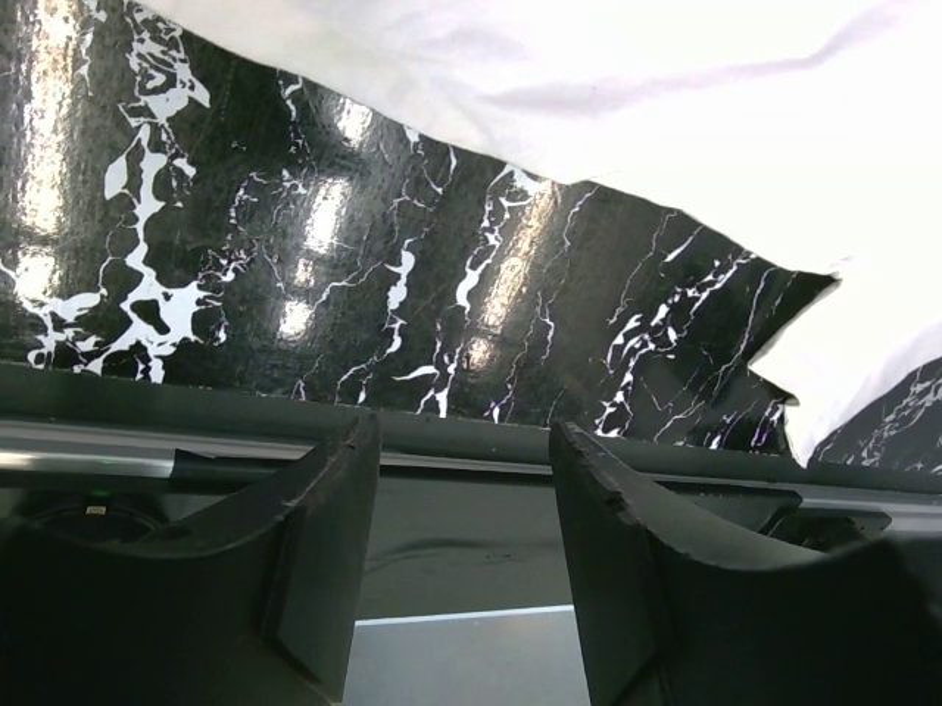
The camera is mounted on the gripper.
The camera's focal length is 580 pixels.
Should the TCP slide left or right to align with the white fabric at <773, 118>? Right.
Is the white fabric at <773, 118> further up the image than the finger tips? Yes.
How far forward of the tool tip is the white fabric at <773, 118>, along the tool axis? About 0.187 meters.
